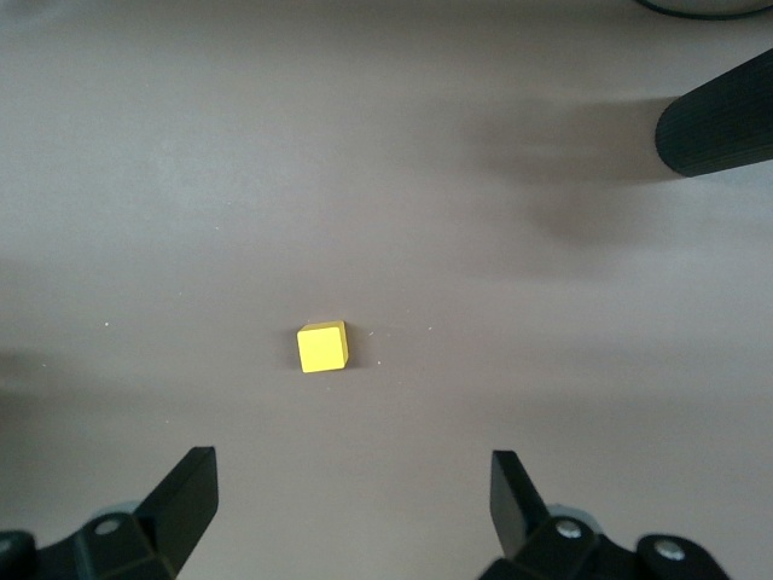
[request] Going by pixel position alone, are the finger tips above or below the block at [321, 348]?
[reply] The finger tips appear below the block at [321, 348] in the photo.
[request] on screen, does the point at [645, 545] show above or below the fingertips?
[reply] In the shot, the point at [645, 545] is below the fingertips.
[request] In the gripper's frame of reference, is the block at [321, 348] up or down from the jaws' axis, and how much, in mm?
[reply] For the arm to point straight at the block at [321, 348], its up/down shift in the tool frame is 48 millimeters down.
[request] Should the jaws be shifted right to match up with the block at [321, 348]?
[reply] no
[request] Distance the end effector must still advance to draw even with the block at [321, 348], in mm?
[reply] Along the gripper's pointing direction, the block at [321, 348] lies ahead of the fingertips by 370 millimeters.
